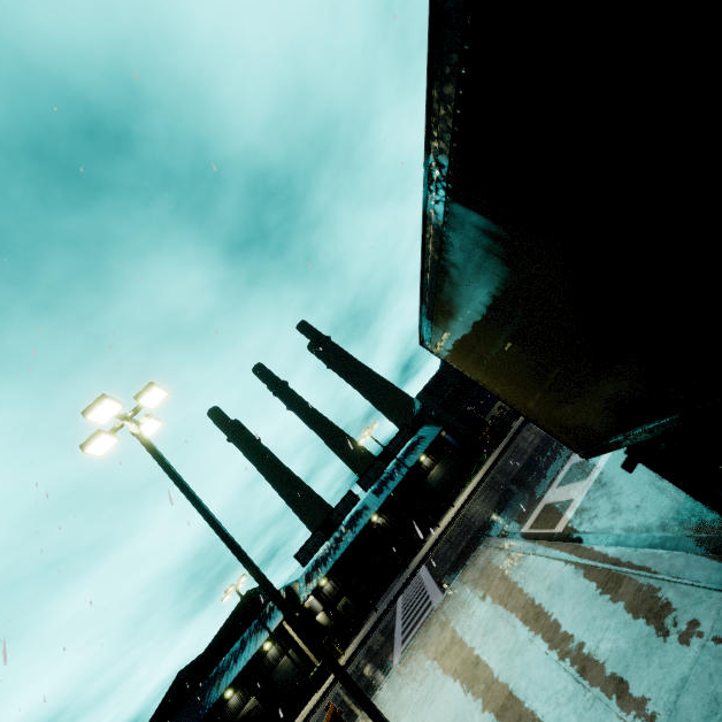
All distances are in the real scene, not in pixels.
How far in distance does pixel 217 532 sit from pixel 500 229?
9.03 metres

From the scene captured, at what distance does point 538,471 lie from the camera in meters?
13.3

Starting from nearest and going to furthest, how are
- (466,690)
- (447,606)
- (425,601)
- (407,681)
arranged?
(466,690) < (407,681) < (447,606) < (425,601)

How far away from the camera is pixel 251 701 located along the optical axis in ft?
113

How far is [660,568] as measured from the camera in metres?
3.75

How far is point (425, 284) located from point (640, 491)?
4925 mm

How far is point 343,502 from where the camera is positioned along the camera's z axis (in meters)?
49.4

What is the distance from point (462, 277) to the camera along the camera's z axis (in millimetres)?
3786

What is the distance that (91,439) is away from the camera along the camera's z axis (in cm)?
985

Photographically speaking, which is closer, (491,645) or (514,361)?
(514,361)

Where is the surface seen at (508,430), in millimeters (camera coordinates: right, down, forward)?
(14049, 6553, 34882)

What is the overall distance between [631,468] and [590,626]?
76.2 inches

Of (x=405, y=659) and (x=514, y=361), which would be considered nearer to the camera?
(x=514, y=361)

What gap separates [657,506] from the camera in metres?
5.16

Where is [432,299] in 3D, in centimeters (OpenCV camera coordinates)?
(89, -76, 454)

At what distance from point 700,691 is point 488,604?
5.73 m

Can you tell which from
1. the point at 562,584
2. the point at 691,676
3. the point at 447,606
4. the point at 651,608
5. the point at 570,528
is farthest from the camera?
the point at 447,606

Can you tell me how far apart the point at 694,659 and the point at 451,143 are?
4261 millimetres

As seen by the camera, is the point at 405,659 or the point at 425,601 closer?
the point at 405,659

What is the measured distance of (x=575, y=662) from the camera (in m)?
3.96

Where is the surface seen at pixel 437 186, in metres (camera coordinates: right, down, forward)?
(0.63, -1.44, 3.04)

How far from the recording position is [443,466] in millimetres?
47310

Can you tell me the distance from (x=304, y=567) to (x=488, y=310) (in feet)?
167
